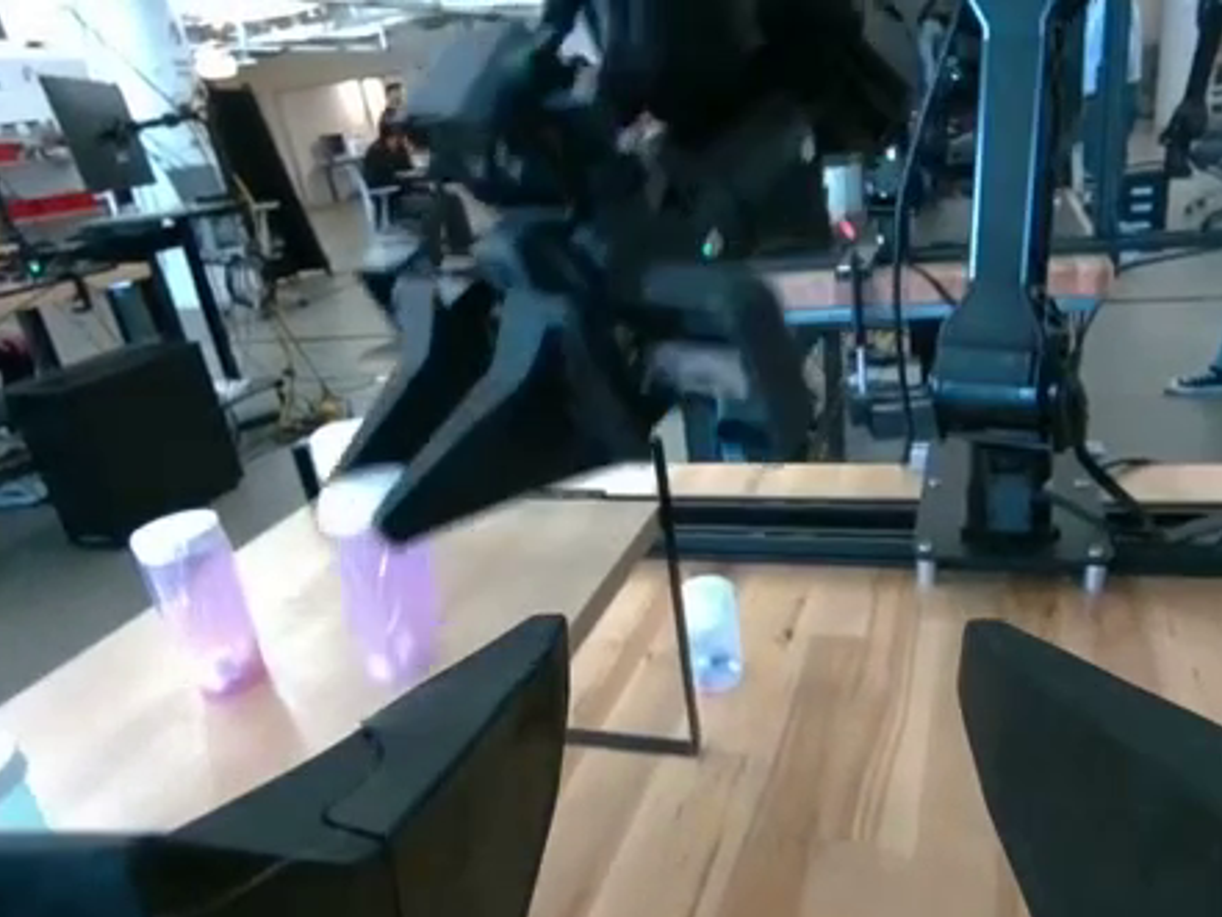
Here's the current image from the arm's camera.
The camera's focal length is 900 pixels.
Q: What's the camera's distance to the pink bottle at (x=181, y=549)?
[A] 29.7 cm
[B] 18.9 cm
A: A
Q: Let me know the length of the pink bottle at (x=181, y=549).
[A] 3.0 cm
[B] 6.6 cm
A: B
